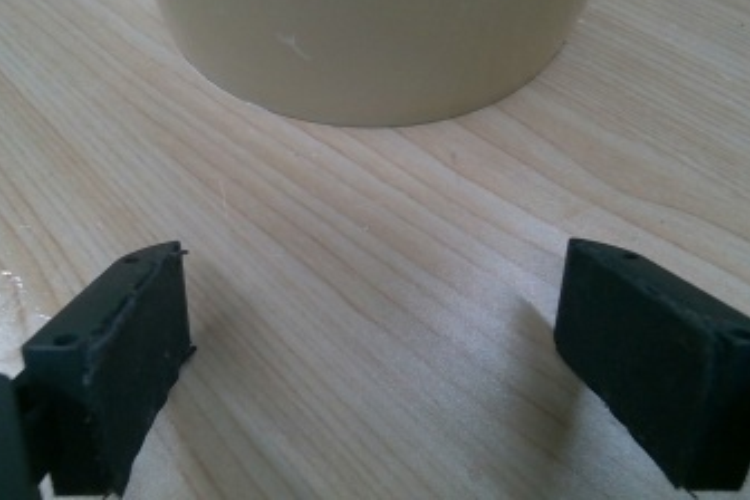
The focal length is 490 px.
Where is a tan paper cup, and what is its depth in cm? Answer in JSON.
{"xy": [358, 45], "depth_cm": 10.6}
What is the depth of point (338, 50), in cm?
10.7
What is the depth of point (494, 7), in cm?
10.2
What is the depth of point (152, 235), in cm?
11.5
